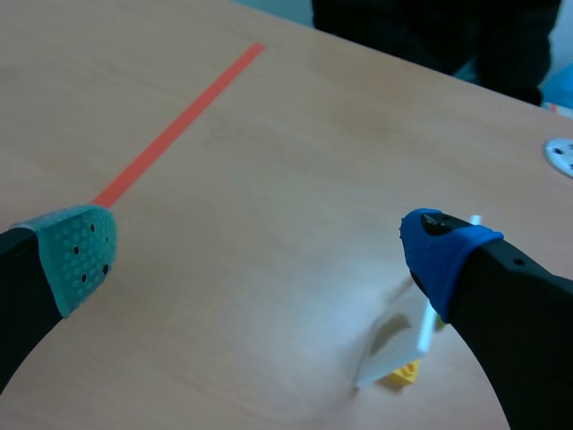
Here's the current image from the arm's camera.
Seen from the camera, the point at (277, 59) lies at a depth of 21 inches.
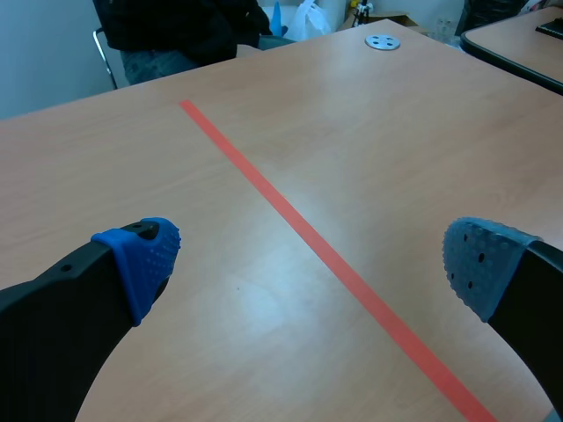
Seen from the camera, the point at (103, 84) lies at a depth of 39 inches.
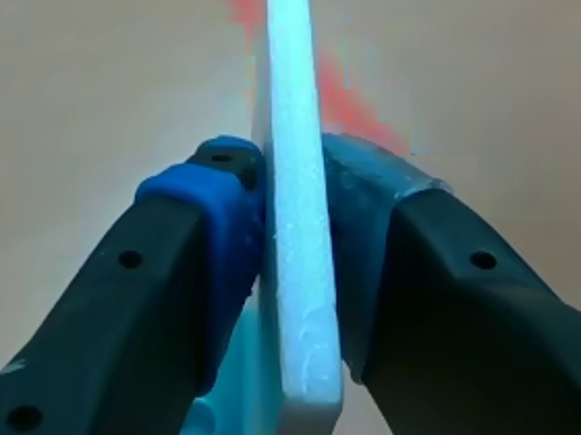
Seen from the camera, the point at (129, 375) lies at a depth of 3 inches.
